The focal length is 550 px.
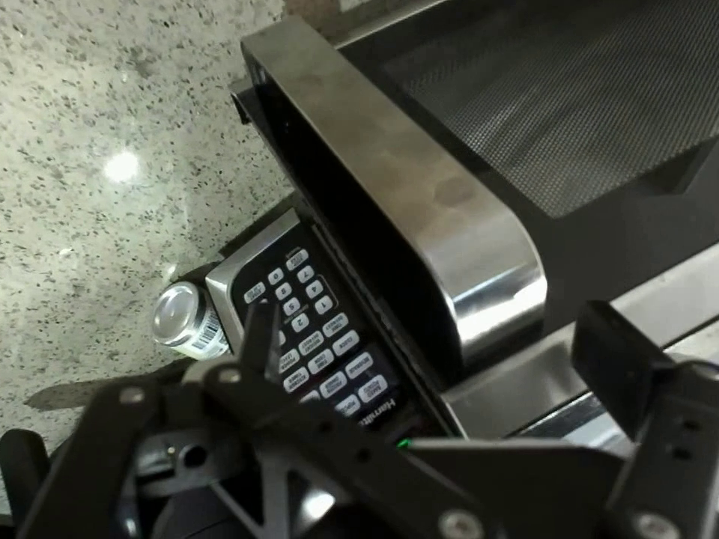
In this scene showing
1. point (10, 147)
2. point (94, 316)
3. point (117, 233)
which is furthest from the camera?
point (94, 316)

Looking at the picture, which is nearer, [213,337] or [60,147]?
[60,147]

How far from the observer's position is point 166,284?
43.2cm

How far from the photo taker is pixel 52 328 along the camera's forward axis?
1.339 feet

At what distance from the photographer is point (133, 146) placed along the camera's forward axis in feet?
1.129

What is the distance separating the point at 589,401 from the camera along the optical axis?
0.167m

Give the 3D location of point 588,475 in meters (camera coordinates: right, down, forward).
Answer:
(0.037, 0.034, 0.092)

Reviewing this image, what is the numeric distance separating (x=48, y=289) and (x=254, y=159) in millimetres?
176

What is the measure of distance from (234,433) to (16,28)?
27.5cm

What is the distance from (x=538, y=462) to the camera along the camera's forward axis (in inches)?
3.75

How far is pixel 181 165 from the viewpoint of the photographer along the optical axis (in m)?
0.369

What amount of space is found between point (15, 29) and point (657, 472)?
330mm

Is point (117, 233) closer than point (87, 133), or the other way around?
point (87, 133)

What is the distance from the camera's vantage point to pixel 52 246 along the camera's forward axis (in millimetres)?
364

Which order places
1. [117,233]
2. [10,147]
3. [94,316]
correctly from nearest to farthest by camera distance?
[10,147]
[117,233]
[94,316]

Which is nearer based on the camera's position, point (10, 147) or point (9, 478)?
point (10, 147)

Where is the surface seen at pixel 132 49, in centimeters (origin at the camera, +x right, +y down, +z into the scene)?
(-13.0, -12.6, 30.6)

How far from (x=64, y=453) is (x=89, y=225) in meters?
0.315

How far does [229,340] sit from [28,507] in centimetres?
19.9

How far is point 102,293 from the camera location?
409 mm

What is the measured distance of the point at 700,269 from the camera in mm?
175

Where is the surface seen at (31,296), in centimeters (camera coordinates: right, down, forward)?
(-23.6, 2.0, 38.2)

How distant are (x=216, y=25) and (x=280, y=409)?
11.33 inches
